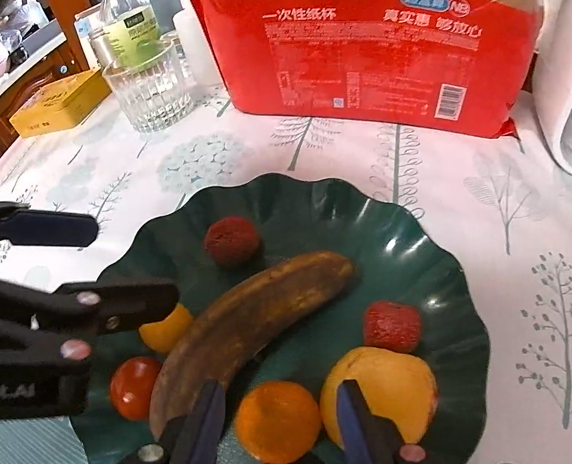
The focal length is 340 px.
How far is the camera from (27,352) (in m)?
0.06

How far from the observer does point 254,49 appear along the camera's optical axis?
0.849 feet

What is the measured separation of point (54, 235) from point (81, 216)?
1.9 centimetres

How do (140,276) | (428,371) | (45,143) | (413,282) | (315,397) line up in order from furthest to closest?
(45,143)
(140,276)
(413,282)
(315,397)
(428,371)

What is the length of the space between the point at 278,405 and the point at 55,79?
1628mm

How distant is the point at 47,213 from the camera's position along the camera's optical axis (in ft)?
0.46

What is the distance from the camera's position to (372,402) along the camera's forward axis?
0.12 meters

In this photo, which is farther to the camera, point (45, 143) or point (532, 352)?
point (45, 143)

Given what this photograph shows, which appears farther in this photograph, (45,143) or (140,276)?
(45,143)

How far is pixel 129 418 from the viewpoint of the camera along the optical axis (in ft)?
0.49

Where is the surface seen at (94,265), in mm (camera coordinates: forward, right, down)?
(244, -156, 21)

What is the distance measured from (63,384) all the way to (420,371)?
0.425 ft

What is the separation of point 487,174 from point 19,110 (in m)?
0.69

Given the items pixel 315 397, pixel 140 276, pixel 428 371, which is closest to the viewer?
pixel 428 371

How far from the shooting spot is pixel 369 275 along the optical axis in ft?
0.65

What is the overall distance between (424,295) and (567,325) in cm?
11.8

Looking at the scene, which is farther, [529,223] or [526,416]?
[529,223]

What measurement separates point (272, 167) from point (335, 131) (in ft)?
0.24

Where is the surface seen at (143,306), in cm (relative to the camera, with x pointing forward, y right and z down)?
(11.4, -5.2, 2.6)

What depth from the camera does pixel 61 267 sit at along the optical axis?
25.0 cm

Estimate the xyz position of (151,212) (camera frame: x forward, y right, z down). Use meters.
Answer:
(0.269, -0.111, -0.019)

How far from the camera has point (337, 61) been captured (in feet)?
0.84

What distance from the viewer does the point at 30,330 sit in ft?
0.21
